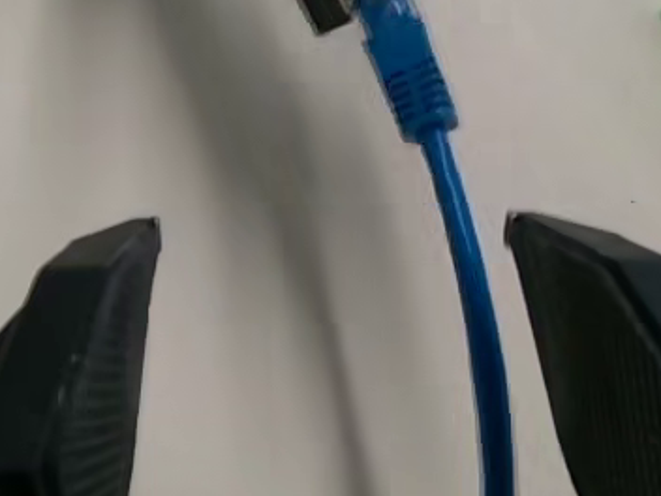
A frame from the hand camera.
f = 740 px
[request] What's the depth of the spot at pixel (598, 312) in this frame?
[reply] 0.079 m
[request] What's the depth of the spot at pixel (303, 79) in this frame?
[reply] 0.232 m
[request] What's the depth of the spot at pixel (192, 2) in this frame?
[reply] 0.226 m
